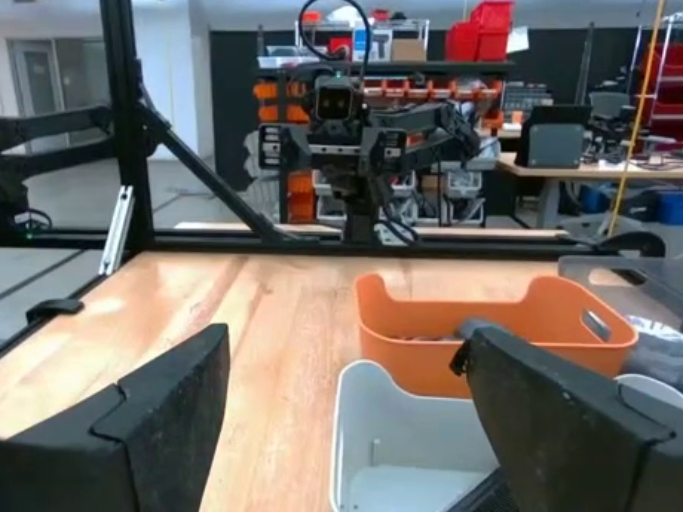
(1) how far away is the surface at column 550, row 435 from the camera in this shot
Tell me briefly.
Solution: The camera is separated from the surface at column 550, row 435 by 7.7 cm.
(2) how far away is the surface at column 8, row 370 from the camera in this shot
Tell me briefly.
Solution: The camera is separated from the surface at column 8, row 370 by 47.6 cm.
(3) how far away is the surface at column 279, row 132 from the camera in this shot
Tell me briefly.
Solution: The camera is separated from the surface at column 279, row 132 by 60.6 cm.
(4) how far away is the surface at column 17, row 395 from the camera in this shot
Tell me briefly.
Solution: The camera is separated from the surface at column 17, row 395 by 43.3 cm.
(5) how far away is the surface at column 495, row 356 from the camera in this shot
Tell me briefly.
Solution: The camera is separated from the surface at column 495, row 356 by 9.2 cm.
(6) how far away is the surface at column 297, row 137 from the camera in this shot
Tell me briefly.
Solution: The camera is separated from the surface at column 297, row 137 by 60.2 cm.
